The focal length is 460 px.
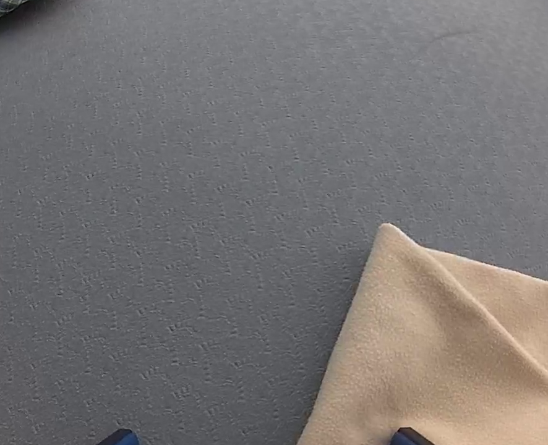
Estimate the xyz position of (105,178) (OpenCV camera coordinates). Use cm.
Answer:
(-7.0, -2.1, 18.8)

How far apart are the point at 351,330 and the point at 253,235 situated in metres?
0.057

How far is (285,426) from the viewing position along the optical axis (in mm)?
147

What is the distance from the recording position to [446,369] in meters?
0.141

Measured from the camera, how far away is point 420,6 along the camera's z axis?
260mm

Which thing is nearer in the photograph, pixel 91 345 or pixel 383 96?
pixel 91 345

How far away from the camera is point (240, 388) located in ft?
0.498

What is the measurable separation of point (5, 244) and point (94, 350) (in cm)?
6.4

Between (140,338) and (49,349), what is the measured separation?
0.036m

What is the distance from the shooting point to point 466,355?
5.61 inches

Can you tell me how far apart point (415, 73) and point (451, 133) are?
4.1 centimetres

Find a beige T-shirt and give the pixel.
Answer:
(501, 365)

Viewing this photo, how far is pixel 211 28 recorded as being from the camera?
234 millimetres

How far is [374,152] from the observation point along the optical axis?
20.2 cm

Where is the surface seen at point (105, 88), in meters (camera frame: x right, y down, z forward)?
(-0.080, -0.069, 0.212)

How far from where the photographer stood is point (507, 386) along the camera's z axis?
0.452 feet

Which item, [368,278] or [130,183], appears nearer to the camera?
[368,278]
